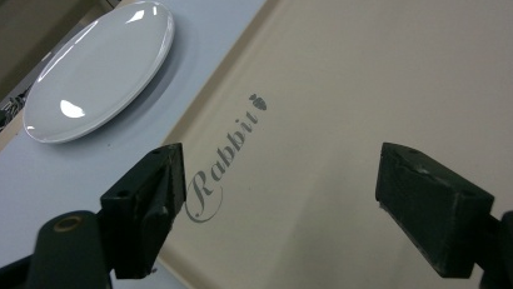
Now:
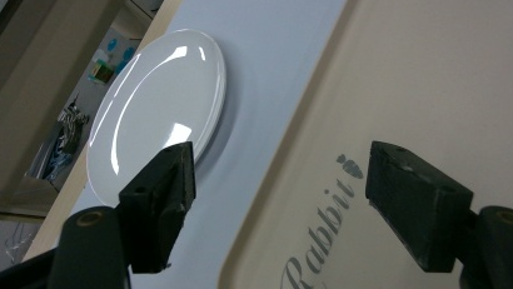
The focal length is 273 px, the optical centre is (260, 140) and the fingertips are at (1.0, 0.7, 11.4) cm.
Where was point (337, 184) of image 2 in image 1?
[246, 115]
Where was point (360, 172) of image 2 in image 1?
[265, 105]
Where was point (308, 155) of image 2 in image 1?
[228, 95]
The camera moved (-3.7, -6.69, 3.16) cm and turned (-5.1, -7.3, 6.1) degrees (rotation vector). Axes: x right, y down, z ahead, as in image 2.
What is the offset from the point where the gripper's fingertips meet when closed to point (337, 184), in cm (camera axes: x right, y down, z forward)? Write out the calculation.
In image 1: (246, 115)
Lens distortion: small
With the camera's turn undone = (246, 115) rotated by (5.1, 7.3, -6.1) degrees = (277, 90)
Shift in y = 90 − 184 = -94 px
Pixels from centre = 90 − 140 = -50 px
Depth = (focal length × move down − pixels from centre × move ahead) ÷ shift = (273 × (-6.69) − (-50) × 3.16) ÷ (-94) = (-1826.37 − (-158)) ÷ (-94) = -1668.37 ÷ (-94) = 17.7 cm
Right of the camera = (x − centre x) × depth ÷ focal length = (337 − 260) × 17.7 ÷ 273 = 5.0 cm
Down from the camera = (y − centre y) × depth ÷ focal length = (184 − 140) × 17.7 ÷ 273 = 2.9 cm
From the fingertips = (right, down, depth) − fingertips = (5.0, 2.9, 17.7) − (1.0, 0.7, 11.4) = (4.0, 2.2, 6.3) cm
Is that point where the fingertips would close? no
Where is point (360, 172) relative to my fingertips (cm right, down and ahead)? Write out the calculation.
In image 1: (265, 105)
Lens distortion: small
With the camera's turn undone = (265, 105) rotated by (5.1, 7.3, -6.1) degrees = (295, 77)
Shift in y = 77 − 172 = -95 px
Pixels from centre = 77 − 140 = -63 px
Depth = (focal length × move down − pixels from centre × move ahead) ÷ shift = (273 × (-6.69) − (-63) × 3.16) ÷ (-95) = (-1826.37 − (-199.08)) ÷ (-95) = -1627.29 ÷ (-95) = 17.1 cm
Right of the camera = (x − centre x) × depth ÷ focal length = (360 − 260) × 17.1 ÷ 273 = 6.3 cm
Down from the camera = (y − centre y) × depth ÷ focal length = (172 − 140) × 17.1 ÷ 273 = 2.0 cm
From the fingertips = (right, down, depth) − fingertips = (6.3, 2.0, 17.1) − (1.0, 0.7, 11.4) = (5.3, 1.3, 5.7) cm
Is that point where the fingertips would close? no
